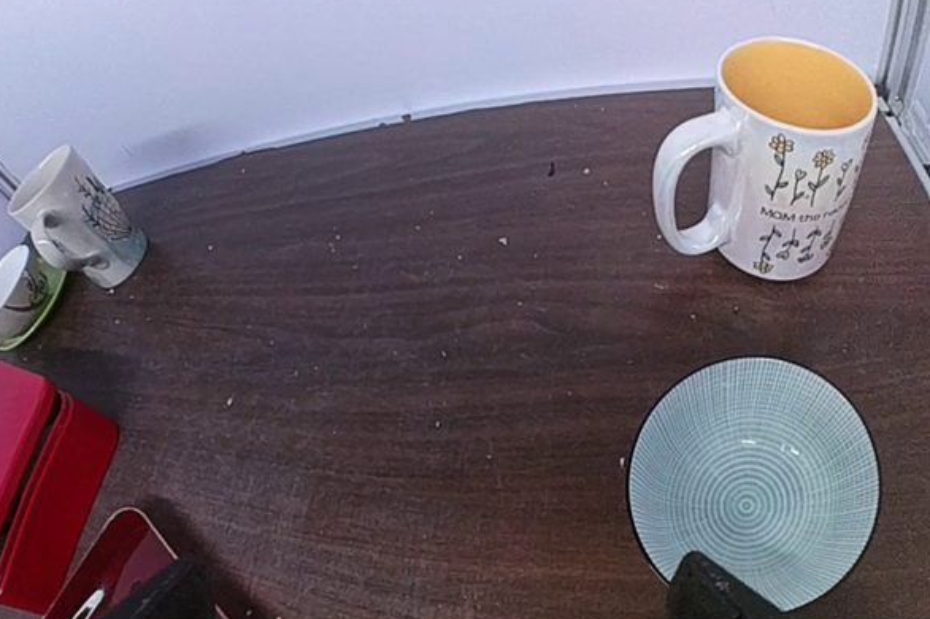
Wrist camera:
> If the yellow-lined mug must end up exactly halfway across the photo, which way does it travel, left or right?
Left.
> Which way, right or left, would I slide the gripper in a photo edit to move it away from the yellow-lined mug?
Left.
